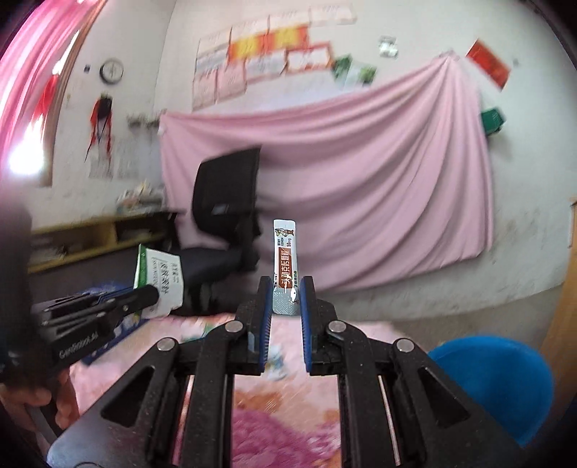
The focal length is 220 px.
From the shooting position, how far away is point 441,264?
917 millimetres

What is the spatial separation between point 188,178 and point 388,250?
1.160 meters

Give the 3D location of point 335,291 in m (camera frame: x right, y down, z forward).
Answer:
(0.266, 0.325, 1.093)

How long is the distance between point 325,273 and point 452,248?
27.10 inches

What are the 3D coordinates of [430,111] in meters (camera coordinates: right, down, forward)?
(0.749, -0.603, 0.831)

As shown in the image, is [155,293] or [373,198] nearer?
[155,293]

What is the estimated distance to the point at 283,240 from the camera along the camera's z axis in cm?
14.3

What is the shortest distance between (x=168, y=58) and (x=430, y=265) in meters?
2.411

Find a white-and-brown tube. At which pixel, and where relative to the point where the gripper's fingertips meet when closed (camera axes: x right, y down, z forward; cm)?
(284,257), offset (-0.1, -1.9, 0.6)

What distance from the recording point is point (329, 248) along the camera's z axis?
1.067m

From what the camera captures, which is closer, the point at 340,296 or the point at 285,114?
the point at 285,114

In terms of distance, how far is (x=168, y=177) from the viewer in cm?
118.1

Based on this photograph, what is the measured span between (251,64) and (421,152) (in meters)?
1.120

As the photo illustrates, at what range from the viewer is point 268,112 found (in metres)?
1.052

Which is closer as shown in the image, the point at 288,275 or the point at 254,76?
the point at 288,275

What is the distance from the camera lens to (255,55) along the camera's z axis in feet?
3.547

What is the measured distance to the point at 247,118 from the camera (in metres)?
1.081

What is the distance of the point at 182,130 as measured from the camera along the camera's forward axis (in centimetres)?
119.1
